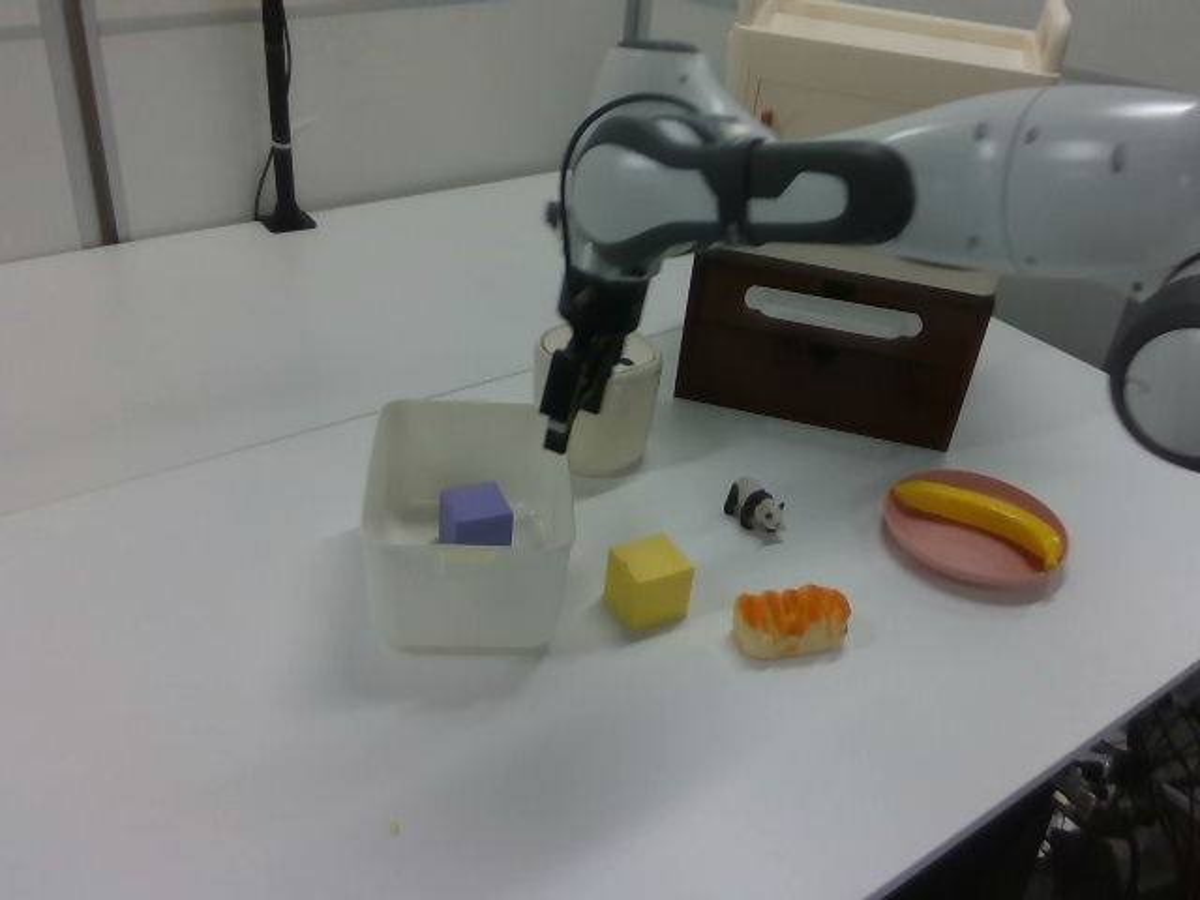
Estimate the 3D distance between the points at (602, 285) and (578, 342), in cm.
5.6
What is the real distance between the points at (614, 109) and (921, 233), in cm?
29.0
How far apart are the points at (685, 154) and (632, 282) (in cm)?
22.4
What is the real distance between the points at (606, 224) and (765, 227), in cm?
12.0
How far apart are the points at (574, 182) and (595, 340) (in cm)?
20.0
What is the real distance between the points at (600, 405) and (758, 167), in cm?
40.6
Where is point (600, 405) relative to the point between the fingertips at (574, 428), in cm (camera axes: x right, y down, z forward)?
2.4, -2.2, 3.1
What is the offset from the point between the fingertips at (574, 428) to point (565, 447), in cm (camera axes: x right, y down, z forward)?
-0.7, 1.7, -4.6
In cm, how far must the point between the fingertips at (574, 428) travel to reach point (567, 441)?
5.1
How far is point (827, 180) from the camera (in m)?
0.692
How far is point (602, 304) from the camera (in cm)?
95.2
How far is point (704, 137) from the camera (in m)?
0.804
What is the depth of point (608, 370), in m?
1.062
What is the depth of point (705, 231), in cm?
75.2
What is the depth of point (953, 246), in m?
0.690
